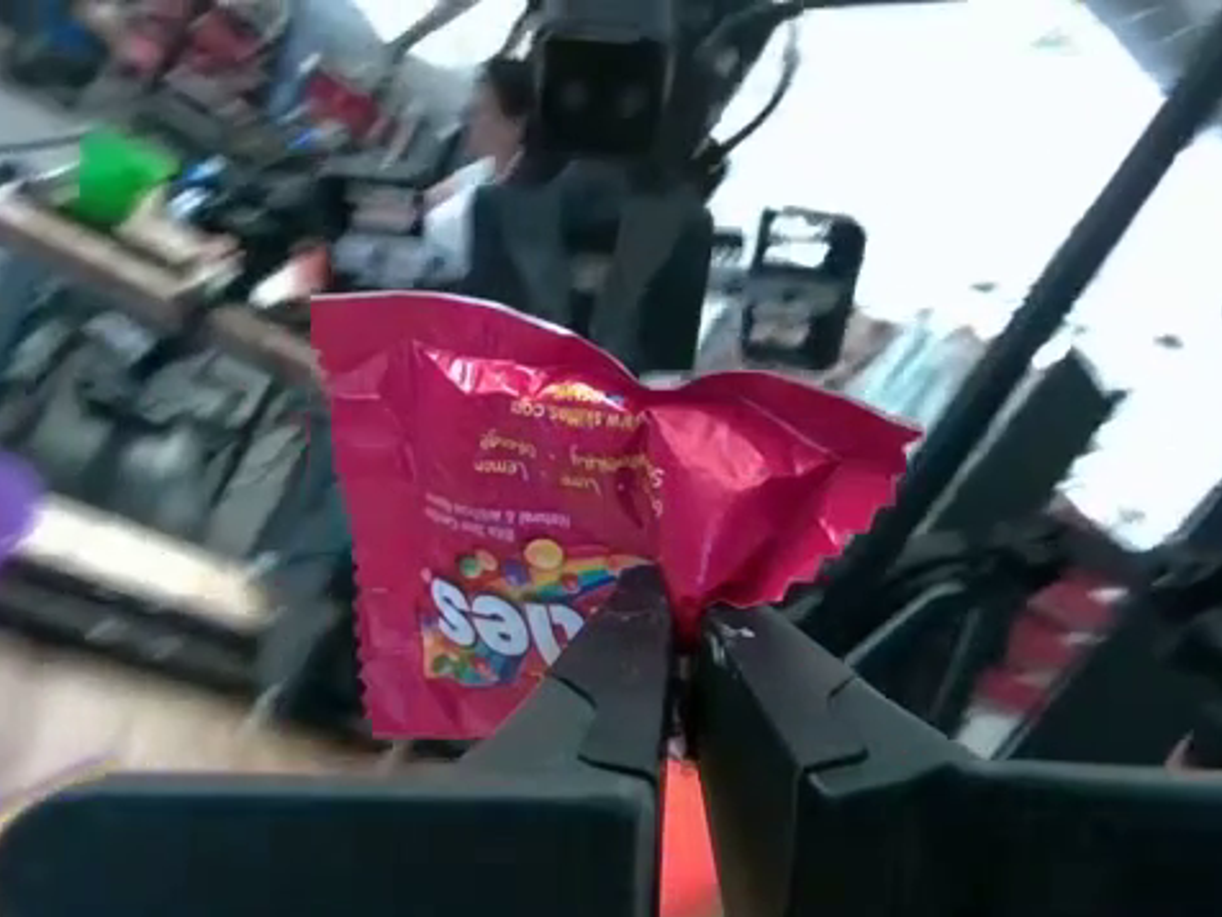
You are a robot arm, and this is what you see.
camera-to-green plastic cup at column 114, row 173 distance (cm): 153
